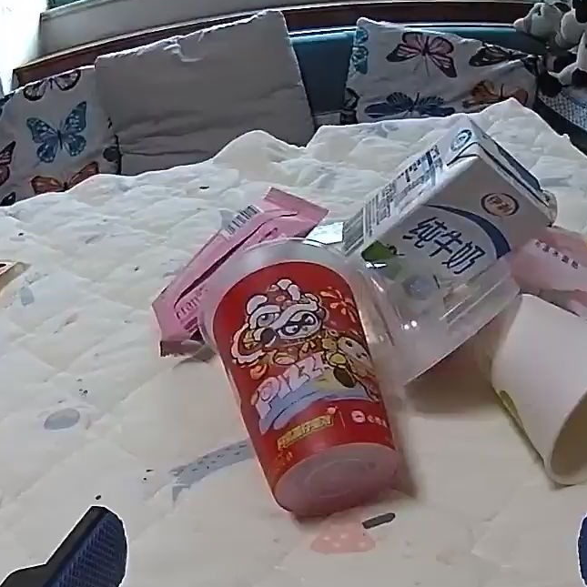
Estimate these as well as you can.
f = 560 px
wondering how long the red printed cup at (280, 311) is
[inches]
Roughly 5.3 inches
How wide should I open the fingers to get around the red printed cup at (280, 311), in inches?
Roughly 2.5 inches
Along the viewing direction, how far away is the pink wrapper at (285, 217), in inches?
Roughly 13.8 inches
